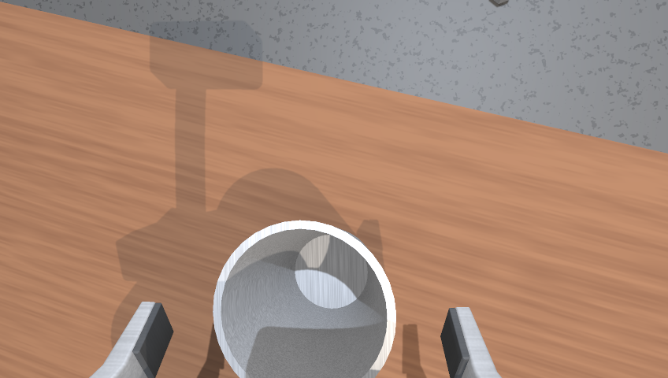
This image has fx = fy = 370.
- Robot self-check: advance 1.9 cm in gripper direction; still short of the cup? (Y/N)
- Y.
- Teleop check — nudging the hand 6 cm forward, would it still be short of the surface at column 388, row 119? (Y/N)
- Y.
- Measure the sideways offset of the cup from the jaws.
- Left by 0.7 cm.
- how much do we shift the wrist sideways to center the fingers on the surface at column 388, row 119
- Right by 3.7 cm.
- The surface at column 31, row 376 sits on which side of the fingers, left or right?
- Left.
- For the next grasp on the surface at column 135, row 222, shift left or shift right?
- Left.
